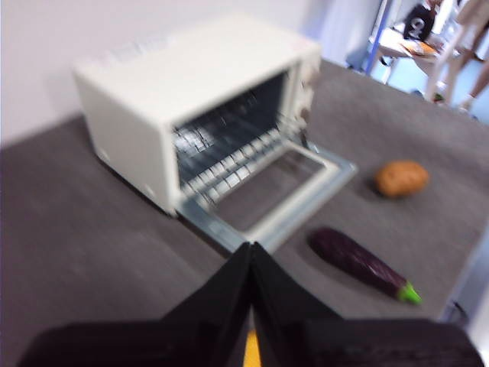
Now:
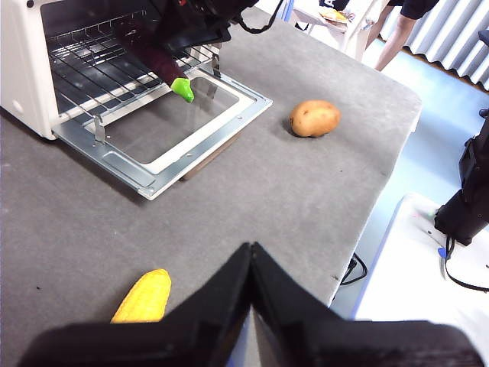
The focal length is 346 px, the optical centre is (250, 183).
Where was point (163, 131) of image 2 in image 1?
[258, 199]
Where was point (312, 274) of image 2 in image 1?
hidden
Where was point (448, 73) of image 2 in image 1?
out of view
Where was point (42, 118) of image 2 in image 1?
[168, 201]
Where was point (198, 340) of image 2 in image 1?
on the gripper
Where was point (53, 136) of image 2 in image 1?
[175, 213]
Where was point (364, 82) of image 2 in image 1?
[454, 131]
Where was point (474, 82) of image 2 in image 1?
out of view
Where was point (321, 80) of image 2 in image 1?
[406, 134]
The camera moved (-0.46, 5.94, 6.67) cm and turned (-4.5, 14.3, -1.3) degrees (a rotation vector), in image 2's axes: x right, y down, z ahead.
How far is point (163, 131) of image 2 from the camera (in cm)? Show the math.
In image 1: (258, 199)
Lens distortion: small
With the camera's turn undone = (258, 199) rotated by (4.5, -14.3, 1.3) degrees = (170, 171)
Disparity in y = 171 − 131 = 40 px
Pixels from centre = 171 − 183 = -12 px
Depth = (focal length × move down − pixels from centre × move ahead) / disparity = (346 × 5.94 − (-12) × 6.67) / 40 = (2055.24 − (-80.04)) / 40 = 2135.28 / 40 = 53.4 cm
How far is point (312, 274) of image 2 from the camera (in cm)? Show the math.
In image 1: hidden, so can't triangulate
Estimated depth ≈ 43.2 cm
